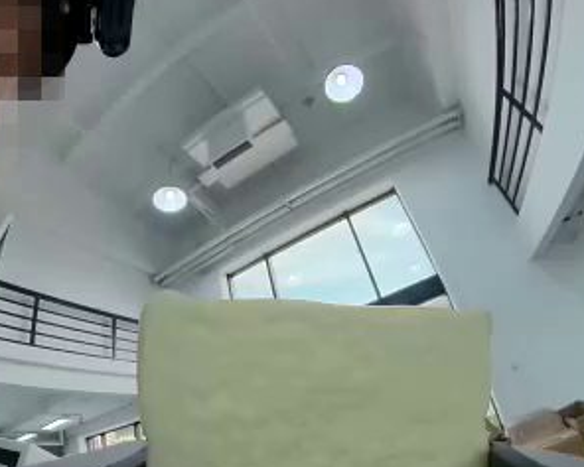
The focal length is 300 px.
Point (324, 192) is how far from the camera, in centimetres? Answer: 499.3 cm
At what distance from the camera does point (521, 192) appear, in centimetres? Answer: 321.7 cm
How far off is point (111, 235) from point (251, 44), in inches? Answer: 157.1 in
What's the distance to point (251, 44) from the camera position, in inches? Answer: 163.6 in
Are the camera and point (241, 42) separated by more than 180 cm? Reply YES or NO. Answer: YES
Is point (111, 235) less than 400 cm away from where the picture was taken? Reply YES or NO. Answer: NO
